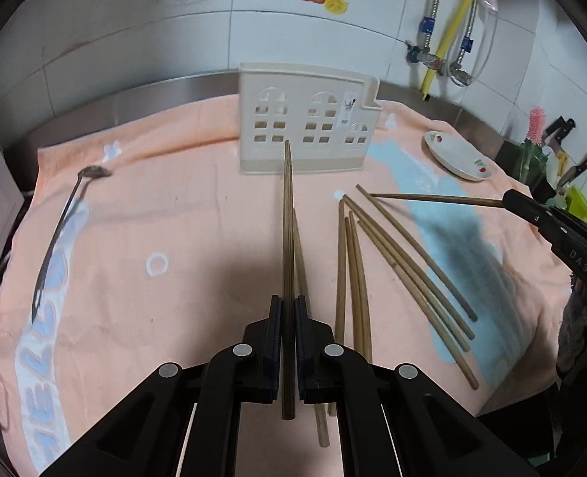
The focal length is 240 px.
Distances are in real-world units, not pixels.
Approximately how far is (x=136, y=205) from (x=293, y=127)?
0.215 metres

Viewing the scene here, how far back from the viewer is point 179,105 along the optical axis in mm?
305

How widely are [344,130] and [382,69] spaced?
0.266m

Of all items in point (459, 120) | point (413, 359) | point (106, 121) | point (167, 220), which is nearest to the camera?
point (413, 359)

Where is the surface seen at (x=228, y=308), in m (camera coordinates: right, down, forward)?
(-0.054, 0.059, 0.192)

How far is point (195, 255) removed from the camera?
0.219 m

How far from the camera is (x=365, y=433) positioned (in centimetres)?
4.0

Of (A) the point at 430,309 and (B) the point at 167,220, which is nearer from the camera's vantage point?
(A) the point at 430,309

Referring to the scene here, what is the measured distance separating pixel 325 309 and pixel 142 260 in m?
0.183

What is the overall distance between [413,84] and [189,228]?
566 mm

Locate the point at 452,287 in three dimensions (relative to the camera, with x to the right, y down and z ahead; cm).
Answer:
(18.4, 5.6, 23.0)

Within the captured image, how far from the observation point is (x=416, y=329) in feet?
0.650

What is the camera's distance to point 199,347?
0.165 m

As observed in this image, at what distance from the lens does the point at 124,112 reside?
26.9 cm

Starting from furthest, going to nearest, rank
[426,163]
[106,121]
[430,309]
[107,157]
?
[426,163] > [107,157] > [106,121] > [430,309]

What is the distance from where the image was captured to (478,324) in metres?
0.204

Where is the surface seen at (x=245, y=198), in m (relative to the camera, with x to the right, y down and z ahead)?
(-0.057, -0.048, 0.278)

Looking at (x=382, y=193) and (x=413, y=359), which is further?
(x=382, y=193)

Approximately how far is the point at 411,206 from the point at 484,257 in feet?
0.464

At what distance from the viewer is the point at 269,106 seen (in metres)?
0.241

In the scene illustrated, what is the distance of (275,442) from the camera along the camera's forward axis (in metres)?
0.126

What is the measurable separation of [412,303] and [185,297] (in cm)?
21.7

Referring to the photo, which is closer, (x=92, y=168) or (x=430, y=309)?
(x=430, y=309)
